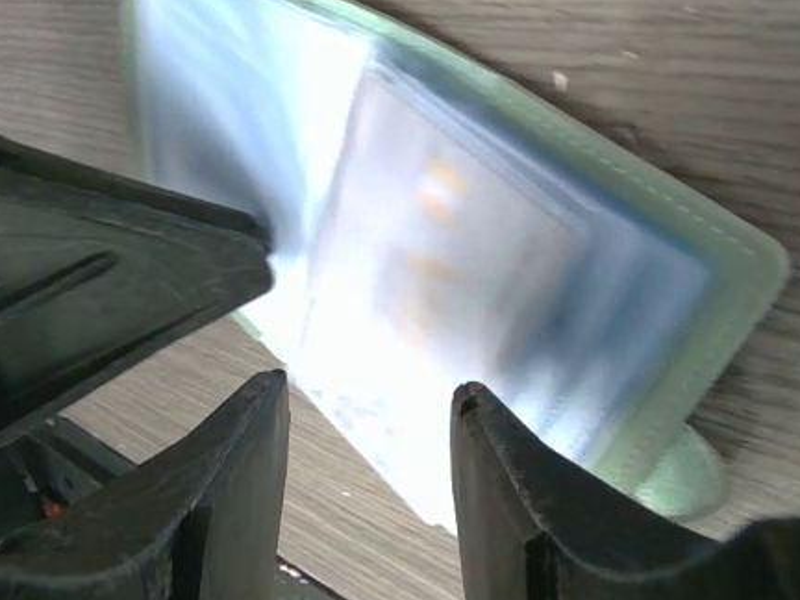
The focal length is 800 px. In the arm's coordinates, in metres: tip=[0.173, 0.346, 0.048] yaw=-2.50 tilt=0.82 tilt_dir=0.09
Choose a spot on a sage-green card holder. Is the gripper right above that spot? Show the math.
Sage-green card holder: pixel (499, 256)
Going straight down, the gripper lands at: (442, 348)
Offset right in the picture: about 0.012 m
Offset up in the picture: about 0.024 m
Picture right, in the arm's axes = (cos(yaw), sin(yaw)) = (cos(-2.50), sin(-2.50)) = (-0.801, -0.598)
Picture up, in the arm's axes = (-sin(yaw), cos(yaw)) = (0.598, -0.801)
Move = offset right * picture right + offset up * picture up = 0.012 * (-0.801, -0.598) + 0.024 * (0.598, -0.801) = (0.005, -0.026) m
Target = tip + move = (0.173, 0.346) + (0.005, -0.026) = (0.178, 0.320) m
Distance to move = sqrt(0.005^2 + (-0.026)^2) = 0.026 m
Lined up (within 0.02 m)? 0.026 >= 0.02, so no
